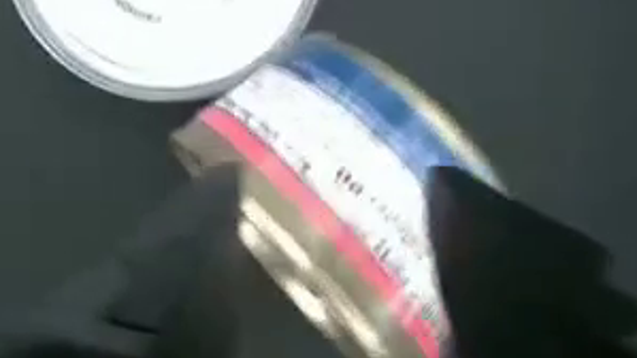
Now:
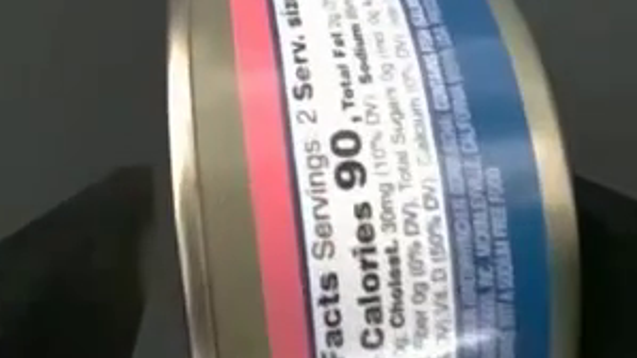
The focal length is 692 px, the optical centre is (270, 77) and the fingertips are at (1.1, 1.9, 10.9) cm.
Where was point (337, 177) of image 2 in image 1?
[353, 191]
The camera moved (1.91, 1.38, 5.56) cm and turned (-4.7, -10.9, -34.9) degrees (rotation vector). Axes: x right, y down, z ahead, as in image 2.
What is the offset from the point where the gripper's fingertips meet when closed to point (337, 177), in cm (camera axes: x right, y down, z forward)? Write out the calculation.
Match in image 1: (353, 191)
Lens distortion: small
Without the rotation = (353, 191) rotated by (4.7, 10.9, 34.9) degrees = (415, 206)
Parallax in x = 415 − 337 = 78 px
Pixels from centre = 415 − 270 = 145 px
Depth = (focal length × move right − pixels from centre × move ahead) / parallax = (692 × 1.91 − 145 × 5.56) / 78 = (1321.72 − 806.2) / 78 = 515.52 / 78 = 6.6 cm
Right of the camera = (x − centre x) × depth / focal length = (337 − 270) × 6.6 / 692 = 0.6 cm
Down from the camera = (y − centre y) × depth / focal length = (177 − 77) × 6.6 / 692 = 1.0 cm
Offset = (right, down, depth) − fingertips = (0.6, 1.0, 6.6) − (1.1, 1.9, 10.9) = (-0.5, -0.9, -4.3) cm
If I closed now, would that point be between the fingertips? no
